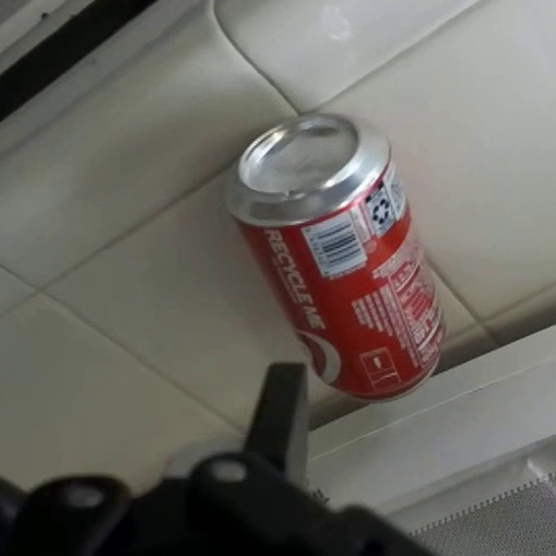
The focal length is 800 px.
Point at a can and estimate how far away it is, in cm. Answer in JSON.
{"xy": [355, 282], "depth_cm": 29.6}
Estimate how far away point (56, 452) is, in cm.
46.0
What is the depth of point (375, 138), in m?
0.291
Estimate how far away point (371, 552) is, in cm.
9.0
